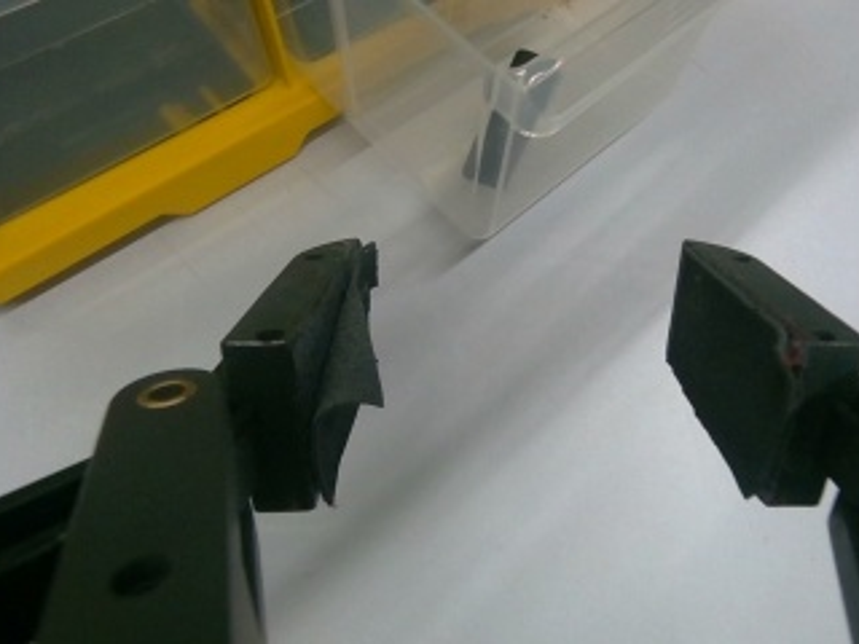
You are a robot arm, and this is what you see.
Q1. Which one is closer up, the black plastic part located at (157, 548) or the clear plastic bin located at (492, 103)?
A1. The black plastic part is nearer.

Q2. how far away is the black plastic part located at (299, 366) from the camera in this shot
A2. Estimated at 0.088 m.

